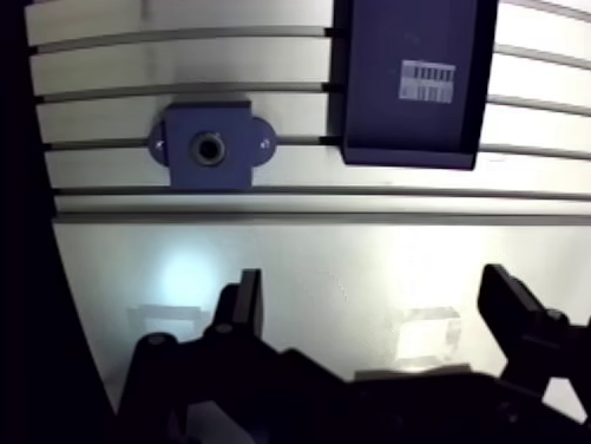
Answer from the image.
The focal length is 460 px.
the smooth aluminium plate near (303, 254) depth (from camera): 458mm
shallower of the white barcode label near (427, 79) and pixel (333, 305): The white barcode label near (427, 79)
which nearer pixel (576, 175) or pixel (383, 356): Pixel (576, 175)
d(the white barcode label near (427, 79), the dark rectangular tray near (386, 123)): 56mm
the dark rectangular tray near (386, 123) distance from viewpoint: 399mm
pixel (301, 63) observed depth: 378mm
